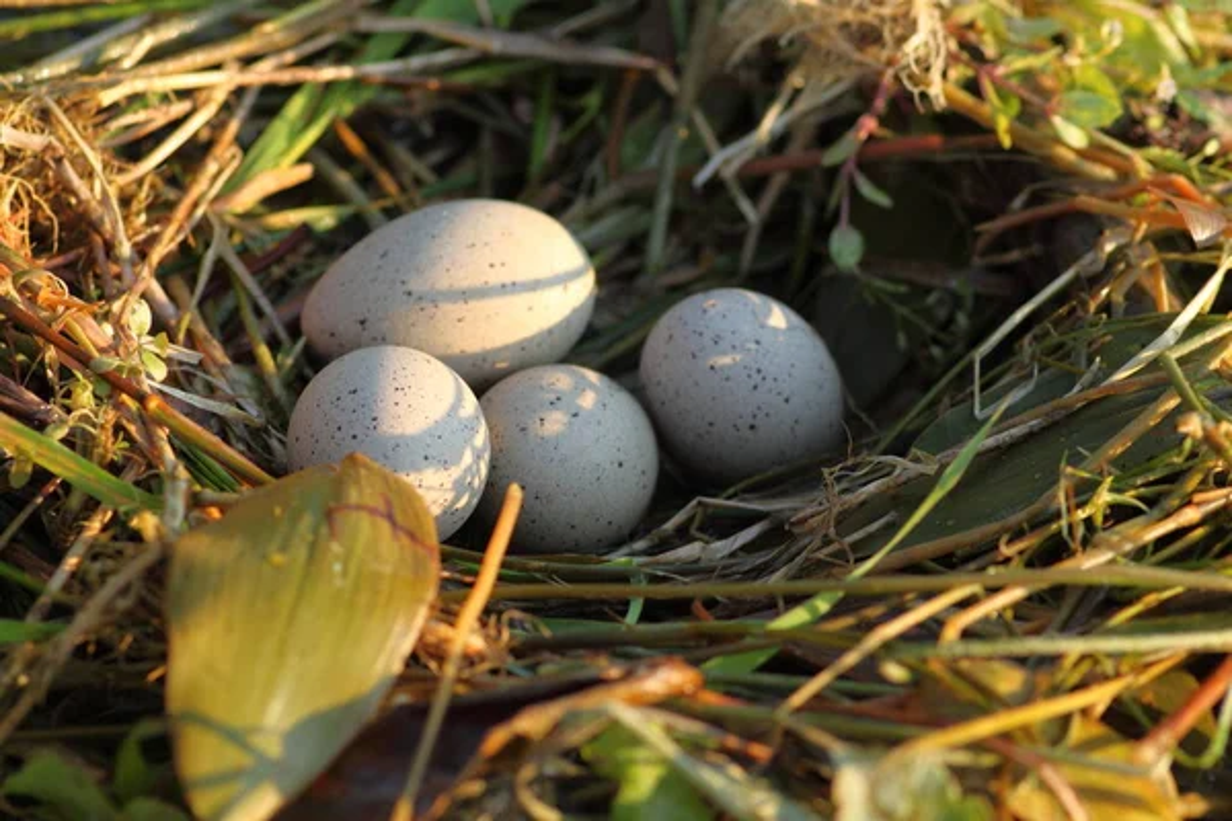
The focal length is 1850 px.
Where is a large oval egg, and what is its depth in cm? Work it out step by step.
Pixel: (458, 290)
Edge pixels: (304, 304), (594, 282)
Apparent span = √((594 − 304)² + (304 − 282)²) = 291 px
Physical span ≈ 5.3 cm
Depth = focal length × physical span ÷ apparent span = 1850 × 5.3 ÷ 291 = 33.7 cm
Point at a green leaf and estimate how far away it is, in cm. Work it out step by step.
Pixel: (867, 565)
Edge pixels: (707, 672), (1007, 407)
Apparent span = √((1007 − 707)² + (672 − 407)²) = 400 px
Physical span ≈ 5.8 cm
Depth = focal length × physical span ÷ apparent span = 1850 × 5.8 ÷ 400 = 26.8 cm
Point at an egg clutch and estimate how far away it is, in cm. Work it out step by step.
Pixel: (539, 405)
Edge pixels: (309, 343), (842, 429)
Apparent span = √((842 − 309)² + (429 − 343)²) = 540 px
Physical span ≈ 9.8 cm
Depth = focal length × physical span ÷ apparent span = 1850 × 9.8 ÷ 540 = 33.6 cm
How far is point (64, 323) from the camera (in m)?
0.300
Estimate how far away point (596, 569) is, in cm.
30.2
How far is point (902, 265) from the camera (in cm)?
37.7
